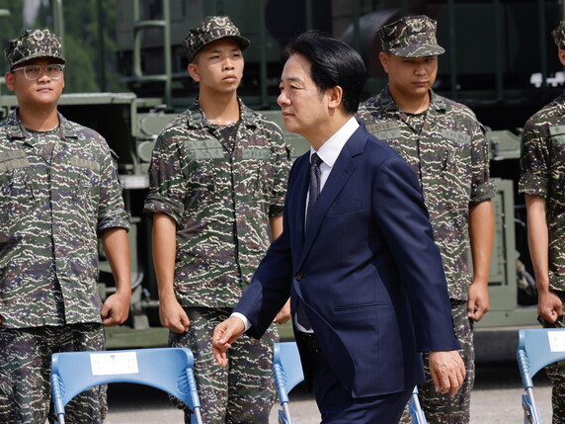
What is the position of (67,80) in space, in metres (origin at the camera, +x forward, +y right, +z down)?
(51.87, -4.37, -2.67)

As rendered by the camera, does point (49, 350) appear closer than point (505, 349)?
Yes

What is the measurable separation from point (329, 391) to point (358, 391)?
0.79 ft

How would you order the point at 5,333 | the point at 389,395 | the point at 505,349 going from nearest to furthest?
the point at 389,395 < the point at 5,333 < the point at 505,349

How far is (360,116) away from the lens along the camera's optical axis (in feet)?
35.1

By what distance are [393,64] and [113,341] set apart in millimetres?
5450

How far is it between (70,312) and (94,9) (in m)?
46.4

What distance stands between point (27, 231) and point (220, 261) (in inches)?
33.0

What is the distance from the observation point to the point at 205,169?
10312mm

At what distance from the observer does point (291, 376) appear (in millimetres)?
9862

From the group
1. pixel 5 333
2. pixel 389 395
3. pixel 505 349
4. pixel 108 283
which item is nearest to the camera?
pixel 389 395

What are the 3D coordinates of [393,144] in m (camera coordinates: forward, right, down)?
(10.50, 0.46, -0.28)

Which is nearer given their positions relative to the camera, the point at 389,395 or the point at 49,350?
the point at 389,395

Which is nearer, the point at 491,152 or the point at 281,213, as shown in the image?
the point at 281,213

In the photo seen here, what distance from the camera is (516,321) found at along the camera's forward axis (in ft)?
54.7

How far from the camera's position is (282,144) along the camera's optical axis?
10.7 metres

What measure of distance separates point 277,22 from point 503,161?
1.81m

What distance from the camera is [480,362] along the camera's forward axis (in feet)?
65.4

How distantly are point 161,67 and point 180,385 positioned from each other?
8.33 metres

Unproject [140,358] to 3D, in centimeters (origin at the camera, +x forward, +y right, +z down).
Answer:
(940, -52, 54)

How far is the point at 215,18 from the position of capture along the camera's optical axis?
410 inches

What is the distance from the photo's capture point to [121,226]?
10.3m

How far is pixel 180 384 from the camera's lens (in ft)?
30.9
